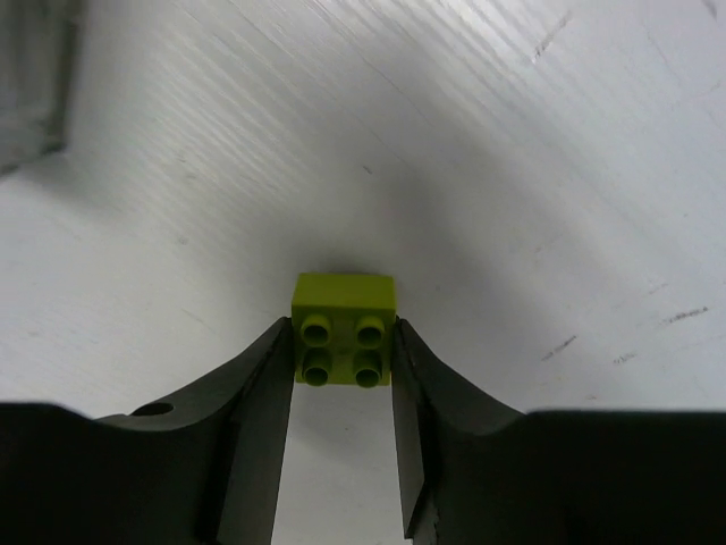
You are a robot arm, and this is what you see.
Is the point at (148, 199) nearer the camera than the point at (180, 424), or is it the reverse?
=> point at (180, 424)
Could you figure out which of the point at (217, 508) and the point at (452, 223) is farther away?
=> point at (452, 223)
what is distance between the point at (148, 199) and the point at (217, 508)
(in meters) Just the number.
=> 0.111
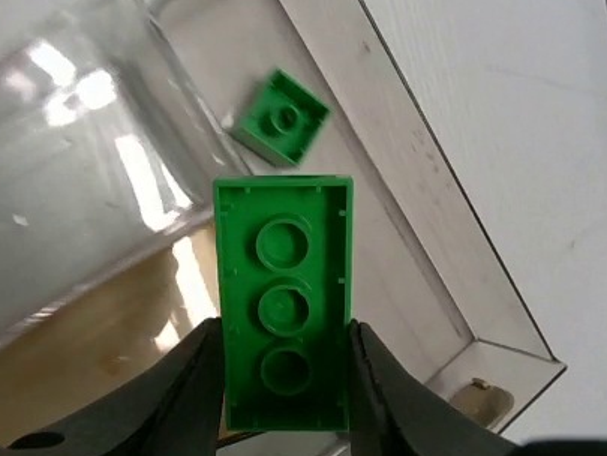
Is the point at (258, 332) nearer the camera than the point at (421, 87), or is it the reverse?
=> point at (258, 332)
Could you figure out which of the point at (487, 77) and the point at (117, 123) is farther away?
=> point at (487, 77)
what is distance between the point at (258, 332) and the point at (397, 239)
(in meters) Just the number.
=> 0.179
